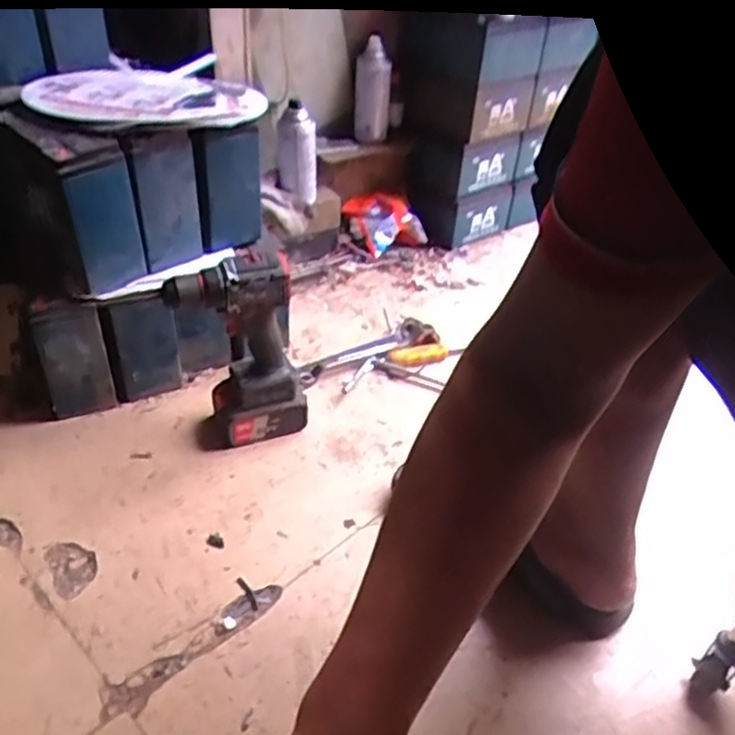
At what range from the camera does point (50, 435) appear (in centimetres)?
91.3

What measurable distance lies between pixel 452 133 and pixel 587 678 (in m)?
0.96

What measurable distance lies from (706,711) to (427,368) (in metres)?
0.55

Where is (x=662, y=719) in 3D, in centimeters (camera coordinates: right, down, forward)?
(27.7, 33.0, 66.4)

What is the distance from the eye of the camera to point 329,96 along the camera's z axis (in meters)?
1.22

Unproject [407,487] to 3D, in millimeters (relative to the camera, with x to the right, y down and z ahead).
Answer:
(24, 70, 413)

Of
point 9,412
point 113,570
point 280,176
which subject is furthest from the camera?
point 280,176

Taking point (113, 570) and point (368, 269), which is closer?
point (113, 570)

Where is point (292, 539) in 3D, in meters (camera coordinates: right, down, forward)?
(-0.084, 0.193, 0.796)

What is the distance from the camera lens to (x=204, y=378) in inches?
39.84

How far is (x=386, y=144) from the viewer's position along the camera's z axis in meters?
1.34

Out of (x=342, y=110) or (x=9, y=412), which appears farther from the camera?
(x=342, y=110)

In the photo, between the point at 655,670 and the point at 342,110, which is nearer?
the point at 655,670

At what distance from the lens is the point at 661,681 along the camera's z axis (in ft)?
2.27

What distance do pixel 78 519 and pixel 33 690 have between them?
19.6 centimetres

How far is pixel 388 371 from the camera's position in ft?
3.42

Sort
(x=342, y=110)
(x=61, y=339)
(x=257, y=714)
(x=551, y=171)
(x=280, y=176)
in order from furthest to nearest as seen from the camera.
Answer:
(x=342, y=110) → (x=280, y=176) → (x=61, y=339) → (x=257, y=714) → (x=551, y=171)

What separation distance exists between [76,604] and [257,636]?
0.19 meters

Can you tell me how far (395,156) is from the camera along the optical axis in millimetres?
1369

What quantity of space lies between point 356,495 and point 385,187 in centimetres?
72.4

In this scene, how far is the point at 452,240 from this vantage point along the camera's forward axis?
1359 mm

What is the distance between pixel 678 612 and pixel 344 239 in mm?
836

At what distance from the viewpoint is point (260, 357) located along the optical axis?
883 mm
